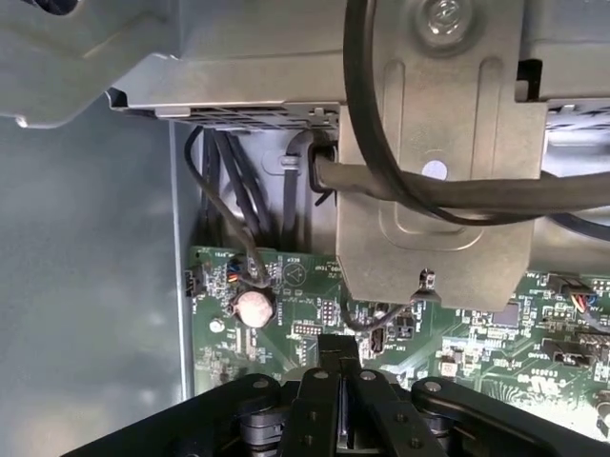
Query: How far back from the lens is the coin battery at x=254, y=307 (centimeters)? Digits only.
Result: 19.6
Query: I need to know which of the point at x=34, y=259 and the point at x=197, y=123 is farther from the camera.
Result: point at x=197, y=123
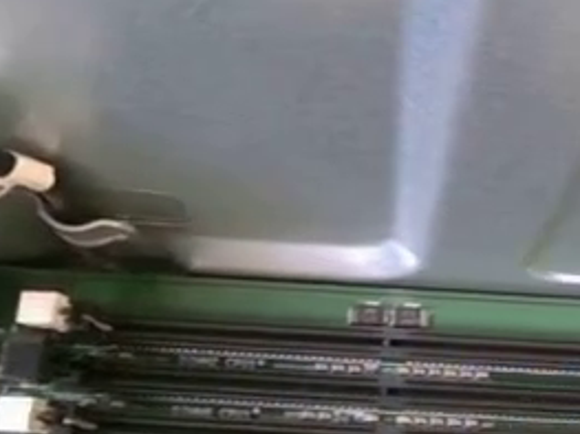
Query: How far back from the lens is the point at x=336, y=316 (centimeters)? Digits only.
Result: 18.6
Query: I need to know which of the point at x=349, y=349 and the point at x=411, y=53 is farther from the camera.
Result: point at x=349, y=349
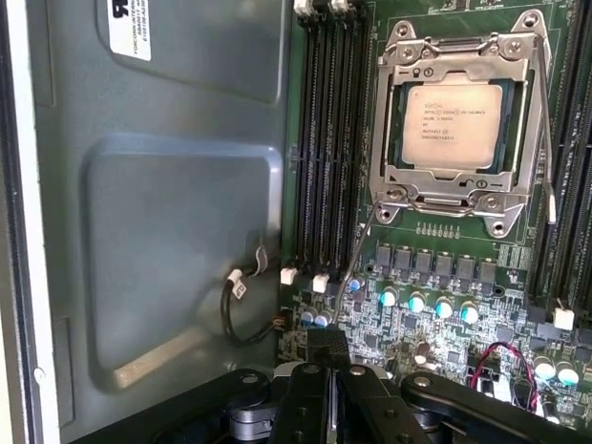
Query: How far back from the lens is the grey sheet-metal case wall at x=163, y=233 (centimeters)? Digits only.
Result: 15.2
Query: I need to know which of the point at x=295, y=116 and the cover at x=448, y=191 is farther from the camera.
Result: point at x=295, y=116
